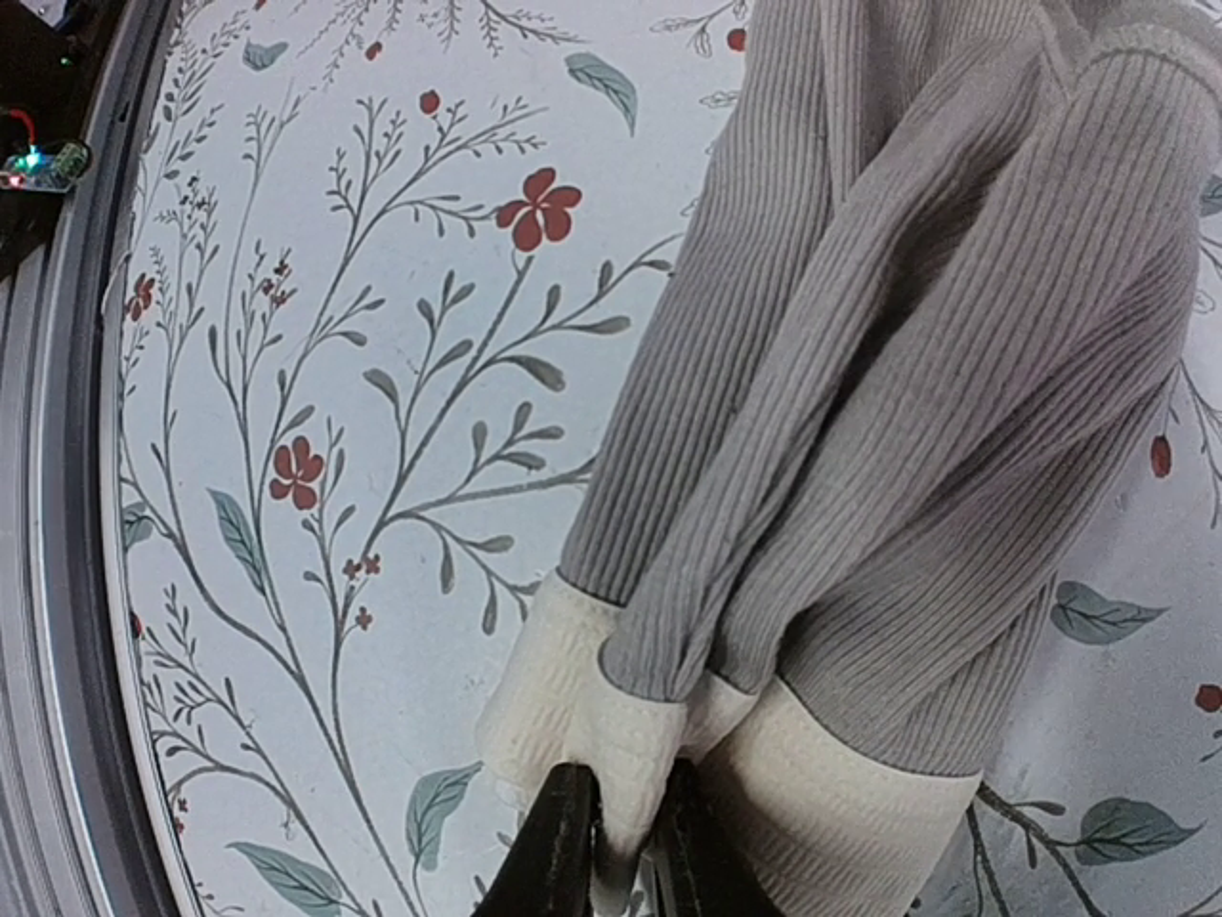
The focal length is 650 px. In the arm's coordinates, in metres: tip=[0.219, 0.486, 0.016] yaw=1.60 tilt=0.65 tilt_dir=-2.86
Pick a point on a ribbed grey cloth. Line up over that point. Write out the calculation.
Ribbed grey cloth: at (850, 239)
Spot straight below the gripper: (623, 786)
Gap right in the image ≈ 0.040 m
Gap up in the image ≈ 0.085 m
Image right, in the arm's axes = (cos(yaw), sin(yaw)) = (cos(1.60), sin(1.60)) = (-0.029, 1.000)
Image up, in the arm's axes = (-sin(yaw), cos(yaw)) = (-1.000, -0.029)
Move = gap right × image right + gap up × image up = 0.040 × (-0.029, 1.000) + 0.085 × (-1.000, -0.029) = (-0.086, 0.038) m
New position = tip + move = (0.219, 0.486) + (-0.086, 0.038) = (0.133, 0.524) m
Length of the move = √((-0.086)² + 0.038²) = 0.094 m
Lined up before moving (within 0.02 m)? 0.094 ≥ 0.02, so no
